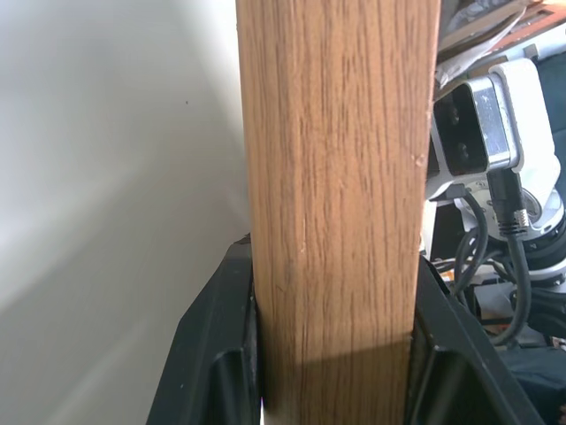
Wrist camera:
**Question:** What's the depth to the wood rail at [337, 178]? Reply in plain English.
**Answer:** Estimated at 5.5 centimetres.

**Question:** How far is pixel [394, 374] from where the picture was taken? Reply in plain English.
**Answer:** It's roughly 6.2 centimetres from the lens.

**Question:** Could you tell me how far apart pixel [533, 114] and pixel [531, 83] really are? Reply in plain English.
**Answer:** I get 1.3 centimetres.

**Question:** Tell me: pixel [290, 354] or pixel [531, 83], which is nearer the camera? Reply in plain English.
**Answer:** The closer one is pixel [290, 354].

**Question:** Distance of pixel [394, 161] from the lens? Reply in plain English.
**Answer:** Close to 5.5 centimetres.

